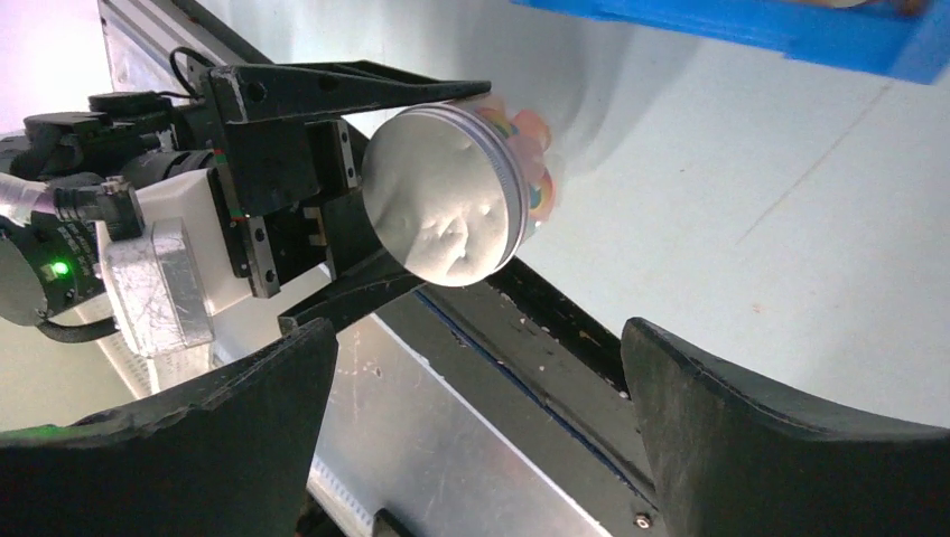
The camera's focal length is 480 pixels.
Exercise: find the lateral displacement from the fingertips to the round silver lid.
14 mm left
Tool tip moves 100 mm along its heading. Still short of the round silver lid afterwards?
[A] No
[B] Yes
[A] No
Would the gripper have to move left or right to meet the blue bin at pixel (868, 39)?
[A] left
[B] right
[B] right
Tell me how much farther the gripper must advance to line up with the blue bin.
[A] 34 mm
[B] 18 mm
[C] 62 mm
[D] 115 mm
[C] 62 mm
